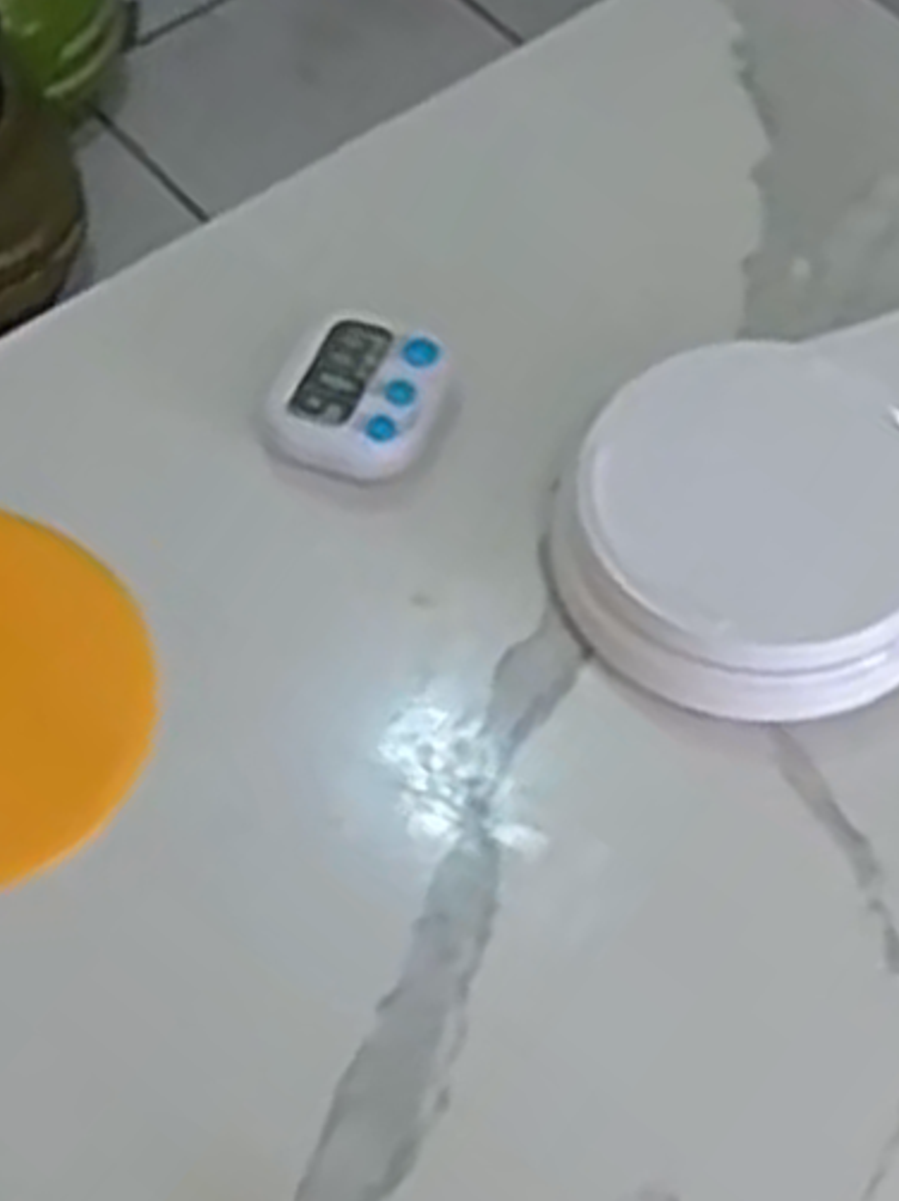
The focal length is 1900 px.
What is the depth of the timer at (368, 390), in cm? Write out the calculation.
Edge pixels: (267, 400), (447, 400)
Actual size ≈ 6.6 cm
Apparent size = 447 - 267 = 180 px
Depth = focal length · actual size / apparent size = 1900 · 6.6 / 180 = 69.7 cm
